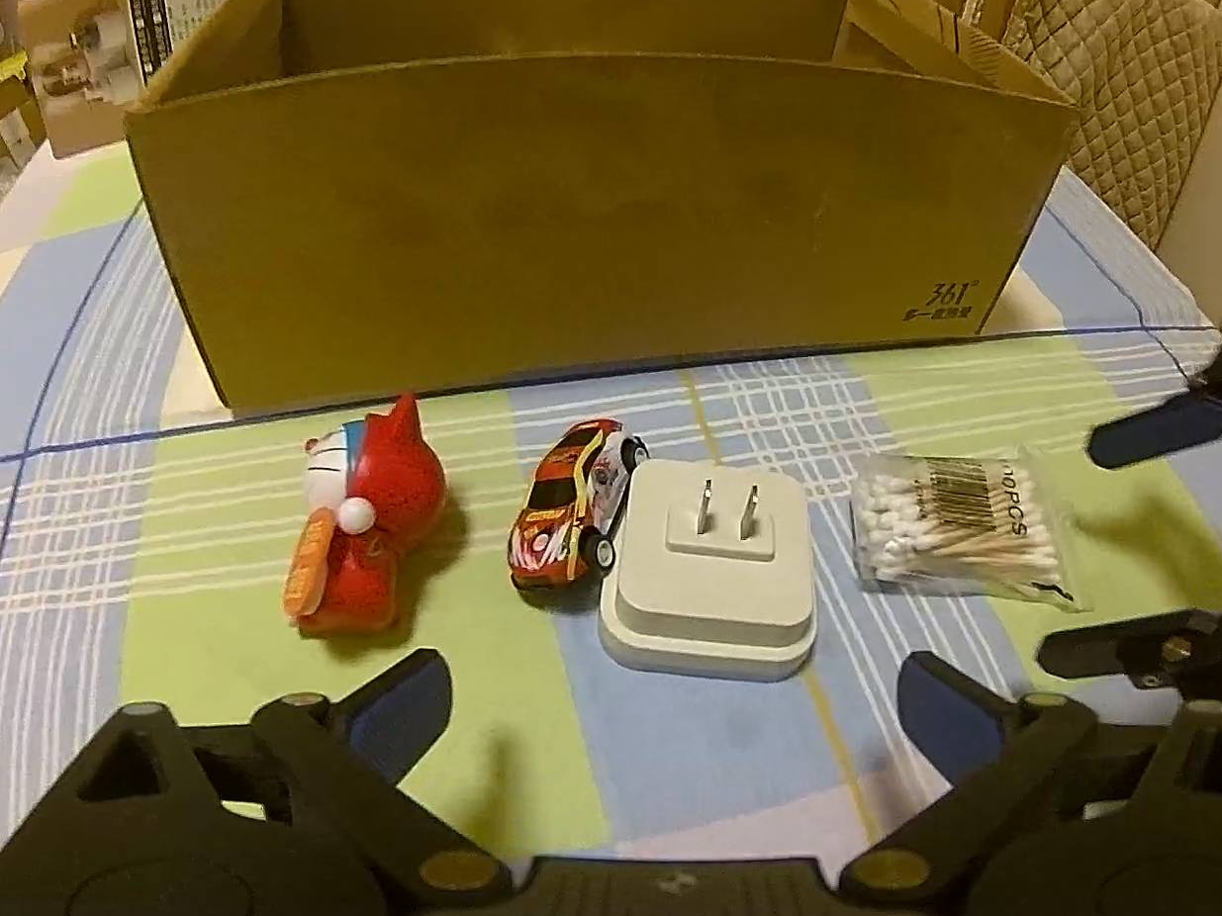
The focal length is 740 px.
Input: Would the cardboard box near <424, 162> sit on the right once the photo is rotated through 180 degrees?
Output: yes
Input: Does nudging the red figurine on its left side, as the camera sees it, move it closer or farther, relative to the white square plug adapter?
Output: closer
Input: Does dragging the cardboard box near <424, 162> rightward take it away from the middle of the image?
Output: no
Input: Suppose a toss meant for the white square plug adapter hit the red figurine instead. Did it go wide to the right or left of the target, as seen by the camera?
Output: left
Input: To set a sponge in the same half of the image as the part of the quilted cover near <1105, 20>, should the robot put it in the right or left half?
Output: right
